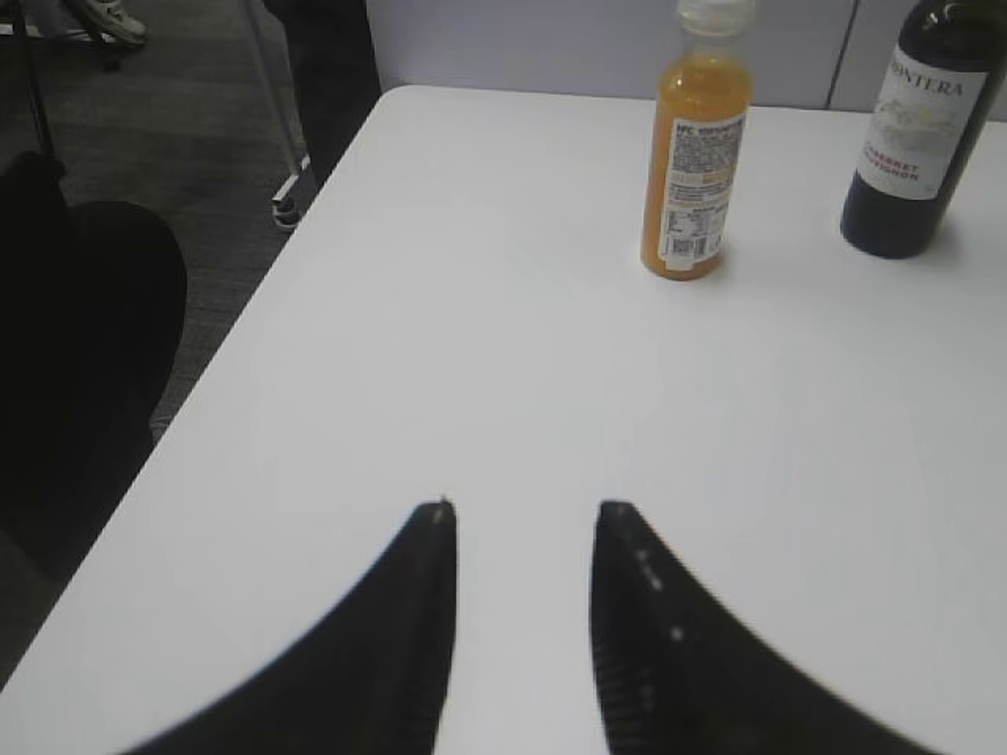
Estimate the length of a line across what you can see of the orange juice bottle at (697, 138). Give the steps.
True size ≈ 5.0 cm
Endpoints: (654, 134), (740, 143)
Size in the image = √((740 - 654)² + (143 - 134)²) = 86 px
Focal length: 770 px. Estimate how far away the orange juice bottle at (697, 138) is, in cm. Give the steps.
Depth = focal length × true size / size in the image = 770 × 5.0 / 86 = 44.8 cm
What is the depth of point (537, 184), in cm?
59.9
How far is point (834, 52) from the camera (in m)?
0.614
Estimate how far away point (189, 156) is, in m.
1.869
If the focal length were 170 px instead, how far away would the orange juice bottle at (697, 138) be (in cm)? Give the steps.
Depth = focal length × true size / size in the image = 170 × 5.0 / 86 = 9.9 cm
